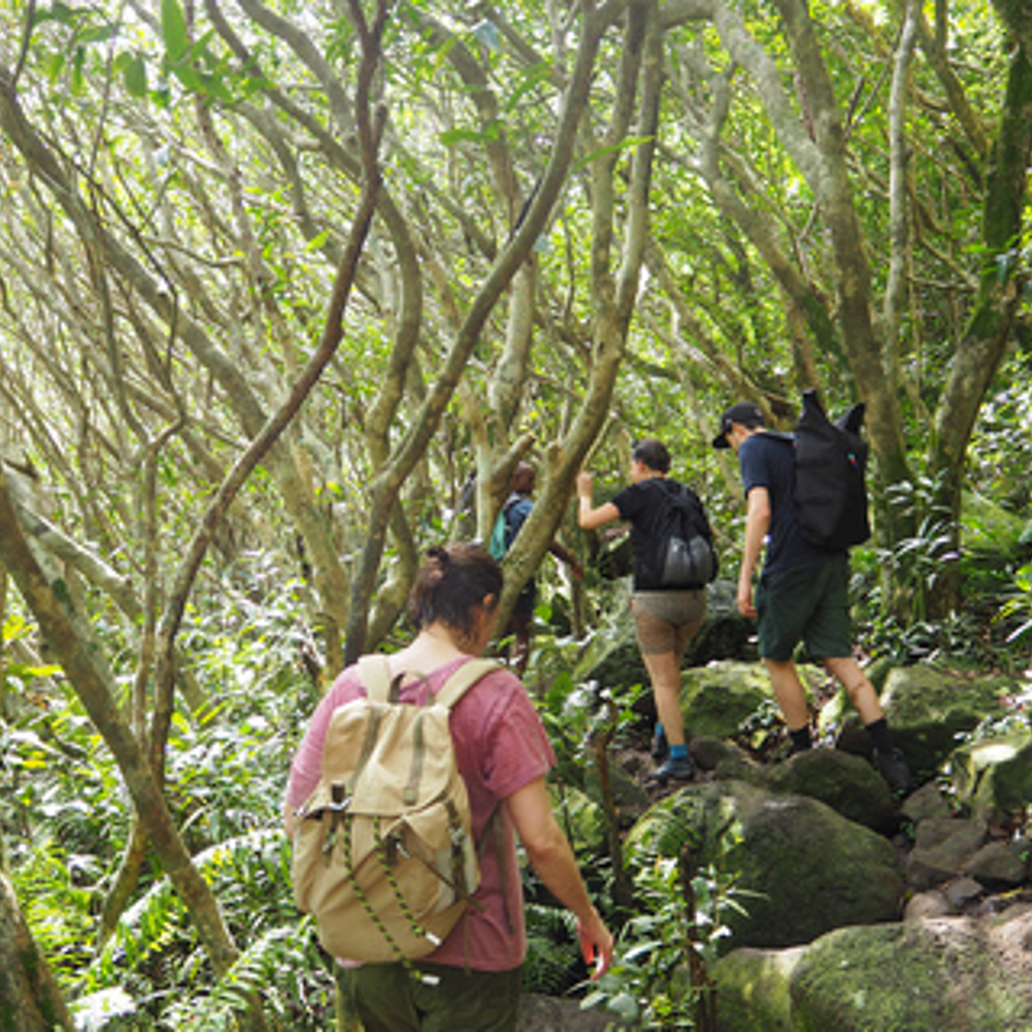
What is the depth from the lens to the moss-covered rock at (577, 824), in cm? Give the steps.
Opposite edges: (558, 783), (581, 856)
Physical size parallel to the image plane ≈ 33.3 cm
Size in pixels = √((581 - 558)² + (856 - 783)²) = 77 px
Focal length ≈ 1060 px
Depth = focal length · physical size / size in pixels = 1060 · 33.3 / 77 = 458.4 cm
